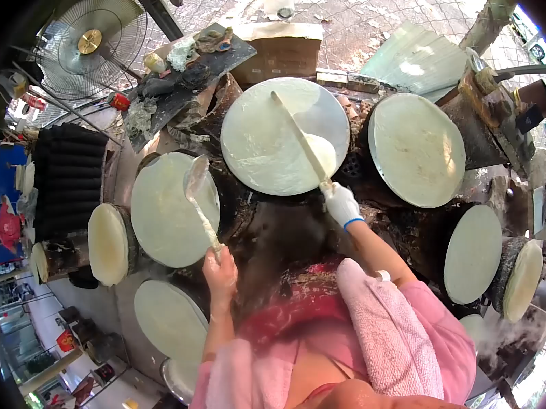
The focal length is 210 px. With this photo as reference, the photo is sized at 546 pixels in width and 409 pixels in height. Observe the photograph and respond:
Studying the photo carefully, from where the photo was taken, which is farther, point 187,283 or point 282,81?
point 187,283

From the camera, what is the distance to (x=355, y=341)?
0.207 meters

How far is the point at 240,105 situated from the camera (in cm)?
61.9

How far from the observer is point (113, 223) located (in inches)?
27.29

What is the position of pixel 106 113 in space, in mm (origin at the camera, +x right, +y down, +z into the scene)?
(-1904, -1082, 1672)

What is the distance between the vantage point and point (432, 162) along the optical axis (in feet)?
1.709

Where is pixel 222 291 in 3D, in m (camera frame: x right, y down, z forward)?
(-0.102, 0.172, 0.382)

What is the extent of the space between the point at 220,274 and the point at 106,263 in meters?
0.727

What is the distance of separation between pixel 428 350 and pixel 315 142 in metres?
0.538

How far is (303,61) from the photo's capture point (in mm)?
1281

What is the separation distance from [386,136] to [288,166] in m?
0.321

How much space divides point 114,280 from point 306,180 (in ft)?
3.005

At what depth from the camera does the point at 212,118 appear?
2.523 feet

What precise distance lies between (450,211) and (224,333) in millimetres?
872

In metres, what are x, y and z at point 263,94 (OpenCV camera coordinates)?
(-0.033, -0.348, 0.602)

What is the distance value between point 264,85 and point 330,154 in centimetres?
31.5

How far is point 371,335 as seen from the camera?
0.189 m

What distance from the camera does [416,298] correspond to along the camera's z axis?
0.850ft

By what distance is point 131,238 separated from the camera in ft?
2.501
